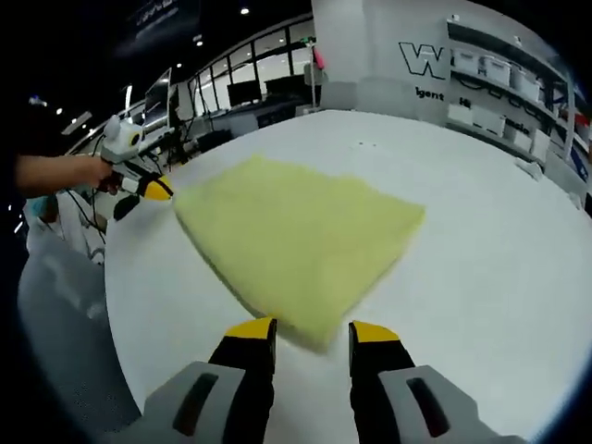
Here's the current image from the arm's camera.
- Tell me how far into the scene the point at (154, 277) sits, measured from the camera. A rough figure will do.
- 186 mm
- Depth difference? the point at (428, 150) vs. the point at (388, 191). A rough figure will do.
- 135 mm
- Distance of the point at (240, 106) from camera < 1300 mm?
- no
